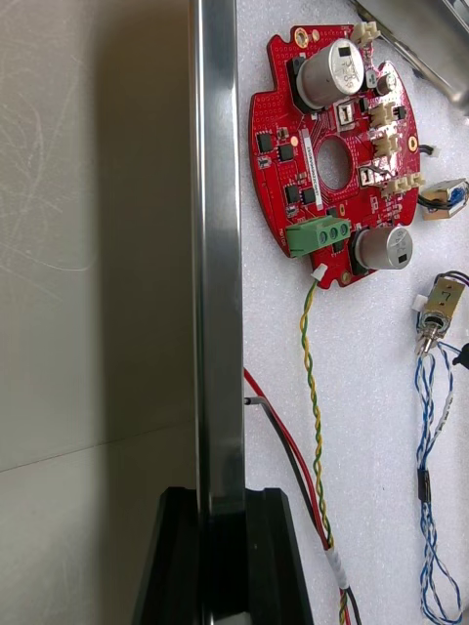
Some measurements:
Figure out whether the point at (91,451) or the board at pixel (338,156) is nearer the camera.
The point at (91,451).
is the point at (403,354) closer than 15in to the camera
Yes.
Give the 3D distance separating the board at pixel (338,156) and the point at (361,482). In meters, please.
0.169m.
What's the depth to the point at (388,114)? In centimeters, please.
18.1cm.
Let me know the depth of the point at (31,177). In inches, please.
4.3in.
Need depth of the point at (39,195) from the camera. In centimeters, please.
10.9cm.
